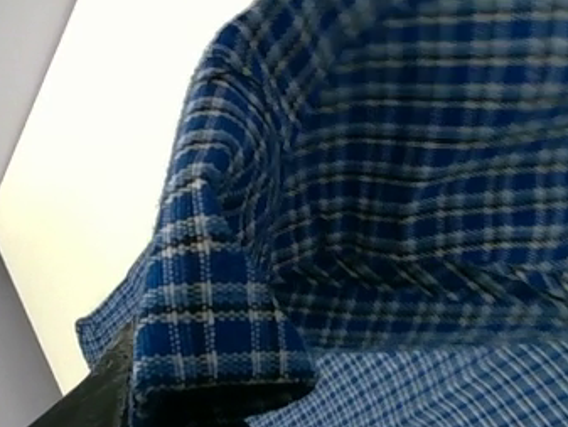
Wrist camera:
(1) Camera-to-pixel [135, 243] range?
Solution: ~436 mm
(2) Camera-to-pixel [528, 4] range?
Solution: ~227 mm
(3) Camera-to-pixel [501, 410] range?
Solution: ~280 mm
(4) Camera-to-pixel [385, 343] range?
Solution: ~235 mm
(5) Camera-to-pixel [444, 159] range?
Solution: ~236 mm
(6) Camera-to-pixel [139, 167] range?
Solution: ~424 mm
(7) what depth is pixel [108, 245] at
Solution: ~459 mm
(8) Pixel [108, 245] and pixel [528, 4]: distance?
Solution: ~319 mm
